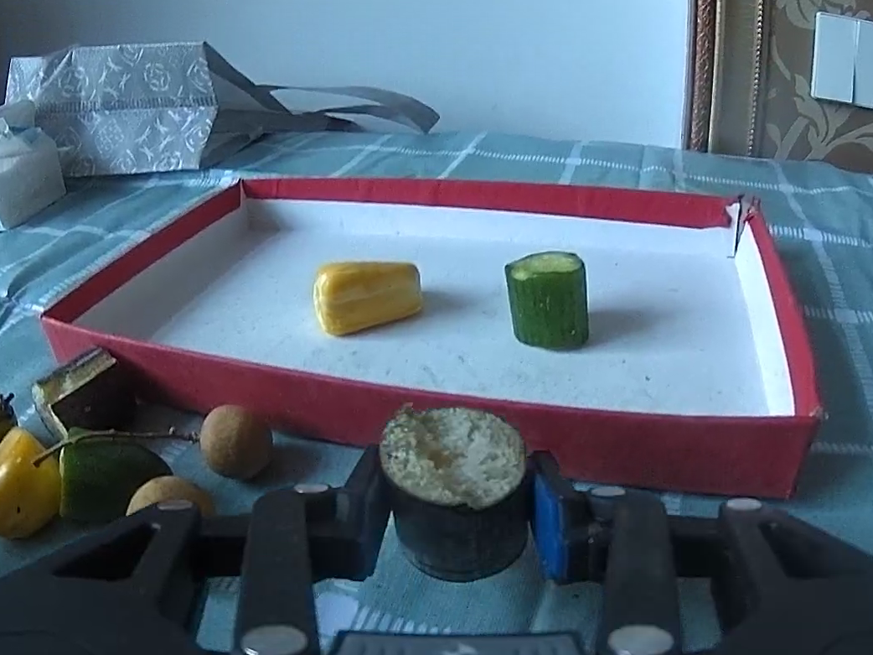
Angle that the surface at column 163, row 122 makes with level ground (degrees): 61°
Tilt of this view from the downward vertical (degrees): 58°
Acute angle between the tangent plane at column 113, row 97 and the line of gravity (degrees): 5°
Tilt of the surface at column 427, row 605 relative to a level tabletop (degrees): 0°
